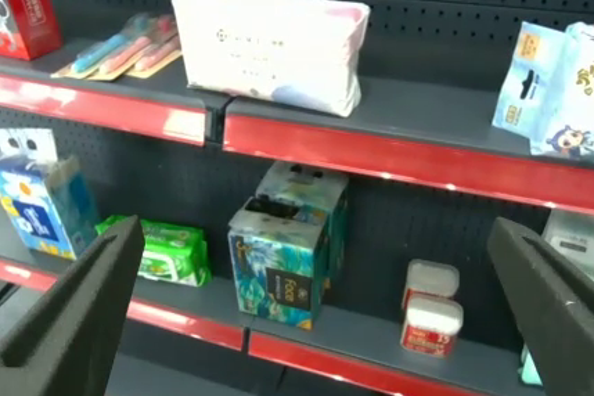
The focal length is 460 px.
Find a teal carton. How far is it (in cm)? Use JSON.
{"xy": [40, 187], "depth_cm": 73.2}
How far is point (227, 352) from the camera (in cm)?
107.6
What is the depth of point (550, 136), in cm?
41.3
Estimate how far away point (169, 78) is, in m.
0.547
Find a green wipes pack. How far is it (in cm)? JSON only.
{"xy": [176, 248], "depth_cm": 75.1}
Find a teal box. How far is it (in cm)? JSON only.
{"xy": [277, 245], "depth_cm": 63.9}
